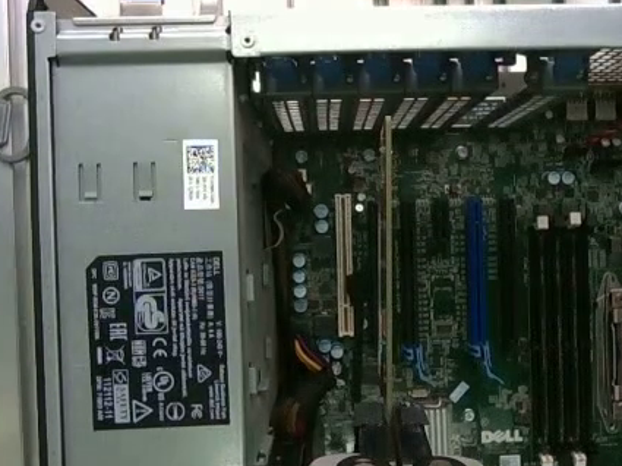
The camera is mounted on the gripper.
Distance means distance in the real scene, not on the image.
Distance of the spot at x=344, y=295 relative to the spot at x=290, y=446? 0.10 meters
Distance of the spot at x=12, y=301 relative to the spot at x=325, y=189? 0.21 meters
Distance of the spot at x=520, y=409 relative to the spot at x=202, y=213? 0.25 meters
